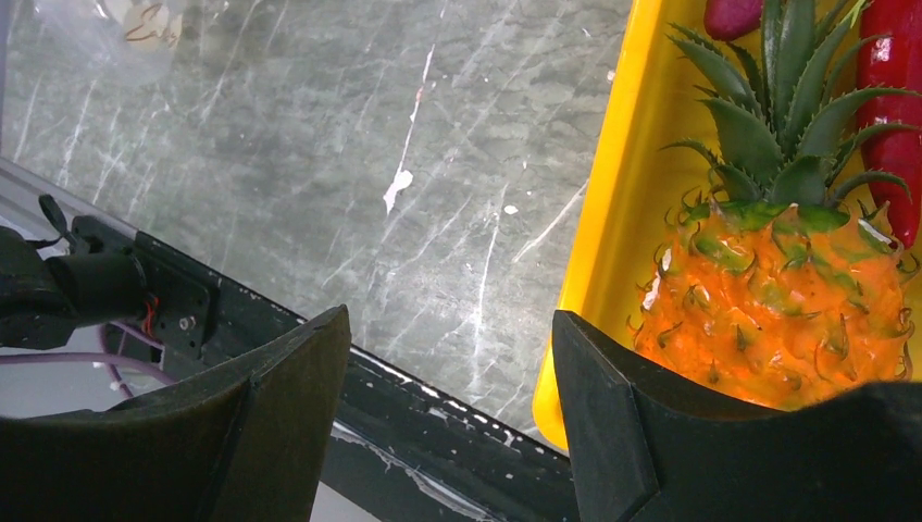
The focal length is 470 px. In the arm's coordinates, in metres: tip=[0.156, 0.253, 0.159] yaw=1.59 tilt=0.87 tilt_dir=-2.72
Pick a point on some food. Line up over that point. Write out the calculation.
Food: at (776, 312)
Spot straight below the gripper: (566, 270)
Gap right in the picture ~ 0.095 m
Gap up in the picture ~ -0.001 m
Picture right, in the arm's axes = (cos(yaw), sin(yaw)) = (cos(1.59), sin(1.59)) = (-0.019, 1.000)
Picture up, in the arm's axes = (-sin(yaw), cos(yaw)) = (-1.000, -0.019)
Move = gap right * picture right + gap up * picture up = 0.095 * (-0.019, 1.000) + (-0.001) * (-1.000, -0.019) = (-0.001, 0.095) m
New position = tip + move = (0.156, 0.253) + (-0.001, 0.095) = (0.155, 0.348) m
Length of the move = sqrt((-0.001)**2 + 0.095**2) = 0.095 m
Already lined up (within 0.02 m)? 0.095 >= 0.02, so no
